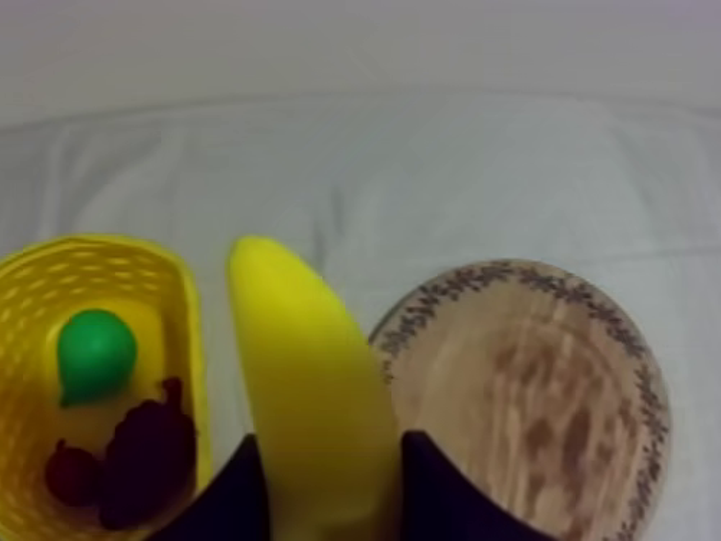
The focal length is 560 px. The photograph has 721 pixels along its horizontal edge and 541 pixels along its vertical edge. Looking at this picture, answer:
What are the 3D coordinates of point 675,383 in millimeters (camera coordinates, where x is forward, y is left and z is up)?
(497, -325, -114)

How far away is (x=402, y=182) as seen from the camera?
57.0 cm

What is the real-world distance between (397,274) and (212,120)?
0.26 m

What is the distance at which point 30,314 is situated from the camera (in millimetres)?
403

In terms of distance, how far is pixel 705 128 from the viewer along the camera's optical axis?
659 millimetres

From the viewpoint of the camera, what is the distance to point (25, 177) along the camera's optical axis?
509 millimetres

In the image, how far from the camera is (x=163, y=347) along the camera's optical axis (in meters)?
0.45

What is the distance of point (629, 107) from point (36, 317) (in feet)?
2.37

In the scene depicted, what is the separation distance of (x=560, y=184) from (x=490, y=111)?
4.64 inches

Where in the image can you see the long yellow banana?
(307,376)

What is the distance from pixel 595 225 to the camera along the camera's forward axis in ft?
1.92

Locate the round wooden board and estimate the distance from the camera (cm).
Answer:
(531, 405), 49.8 cm

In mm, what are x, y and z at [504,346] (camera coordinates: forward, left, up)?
(518, -138, -72)

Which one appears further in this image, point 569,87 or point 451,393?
point 569,87

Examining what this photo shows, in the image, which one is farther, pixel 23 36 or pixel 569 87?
pixel 569 87

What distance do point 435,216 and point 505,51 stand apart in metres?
0.20

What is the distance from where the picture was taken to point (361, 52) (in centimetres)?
54.3

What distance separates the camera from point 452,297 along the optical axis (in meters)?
0.53

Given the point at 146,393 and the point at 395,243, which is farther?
the point at 395,243
